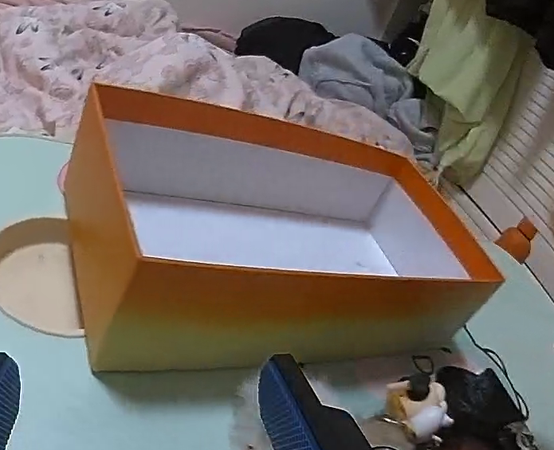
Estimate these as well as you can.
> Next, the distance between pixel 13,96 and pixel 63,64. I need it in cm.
About 16.8 cm
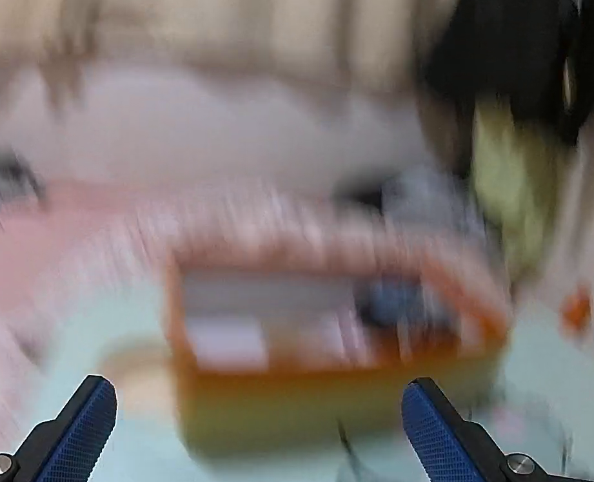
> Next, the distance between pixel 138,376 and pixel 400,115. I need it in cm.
About 138.1 cm
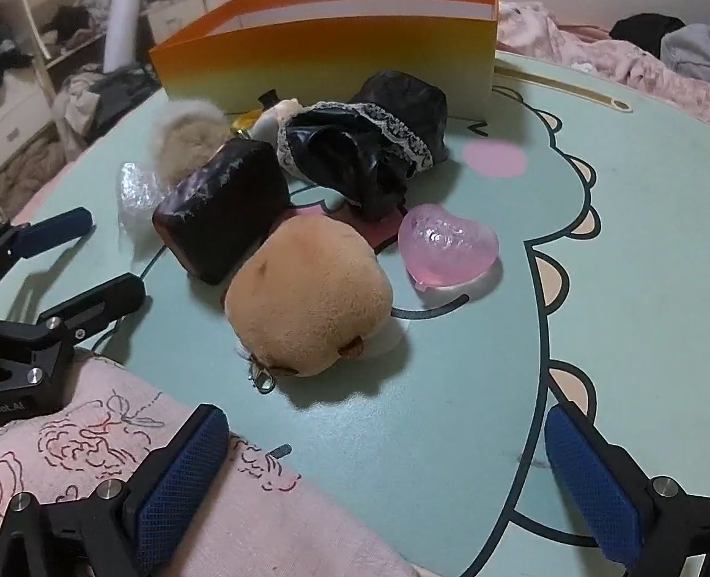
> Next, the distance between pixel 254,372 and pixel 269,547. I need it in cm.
About 6.5 cm
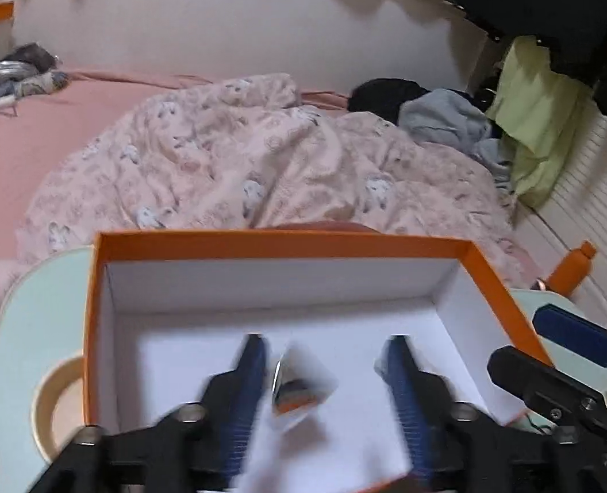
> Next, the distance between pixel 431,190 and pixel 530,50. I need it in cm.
About 57.7 cm
